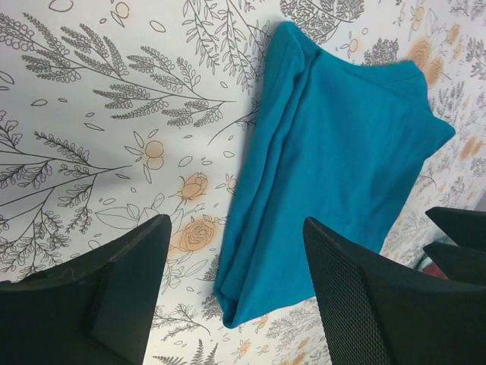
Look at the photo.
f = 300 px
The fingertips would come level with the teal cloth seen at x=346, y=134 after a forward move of 9.3 centimeters.
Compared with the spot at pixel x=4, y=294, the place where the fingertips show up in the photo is higher.
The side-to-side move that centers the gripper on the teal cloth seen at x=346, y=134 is 8.4 centimeters to the right.
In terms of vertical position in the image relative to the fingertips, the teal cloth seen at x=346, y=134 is further up.
